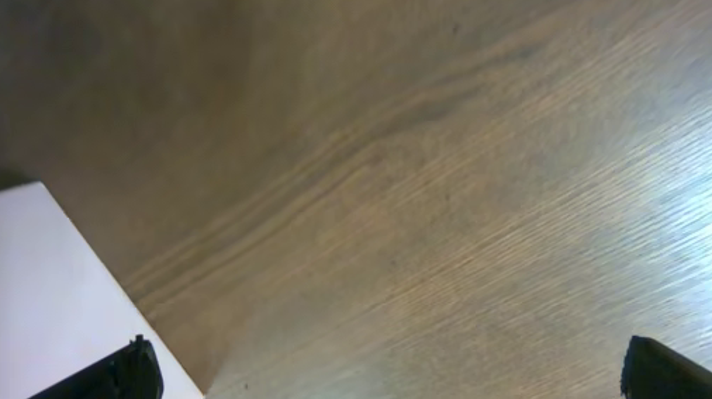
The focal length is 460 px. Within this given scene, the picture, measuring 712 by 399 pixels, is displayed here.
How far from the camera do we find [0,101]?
300 mm

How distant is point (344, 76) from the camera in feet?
0.805

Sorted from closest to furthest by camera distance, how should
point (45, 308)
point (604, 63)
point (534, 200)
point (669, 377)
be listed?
point (669, 377) < point (604, 63) < point (534, 200) < point (45, 308)

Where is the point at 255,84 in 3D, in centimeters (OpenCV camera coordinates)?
(-5.6, -6.4, 25.8)

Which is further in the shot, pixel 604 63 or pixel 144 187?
pixel 144 187

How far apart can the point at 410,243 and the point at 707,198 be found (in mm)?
155

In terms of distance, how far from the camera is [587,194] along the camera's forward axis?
23.4cm

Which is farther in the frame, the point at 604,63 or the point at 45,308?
the point at 45,308

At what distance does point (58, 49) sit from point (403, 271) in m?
0.245

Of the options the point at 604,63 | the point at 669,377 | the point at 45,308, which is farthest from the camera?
the point at 45,308

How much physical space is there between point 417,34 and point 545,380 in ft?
0.704

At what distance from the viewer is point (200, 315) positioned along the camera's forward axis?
31.3 centimetres

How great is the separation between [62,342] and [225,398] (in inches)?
4.49

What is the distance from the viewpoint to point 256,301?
0.300 meters

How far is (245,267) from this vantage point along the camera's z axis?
0.294 m

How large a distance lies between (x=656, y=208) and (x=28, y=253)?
355 millimetres

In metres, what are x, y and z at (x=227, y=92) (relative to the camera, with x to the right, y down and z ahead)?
(-0.073, -0.061, 0.263)

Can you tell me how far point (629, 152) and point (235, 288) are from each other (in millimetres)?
244

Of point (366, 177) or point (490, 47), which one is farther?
point (366, 177)

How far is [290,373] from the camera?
310 millimetres

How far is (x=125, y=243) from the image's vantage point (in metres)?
0.310

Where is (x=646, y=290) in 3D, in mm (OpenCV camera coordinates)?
(159, 50, 241)

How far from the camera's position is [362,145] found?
0.254m
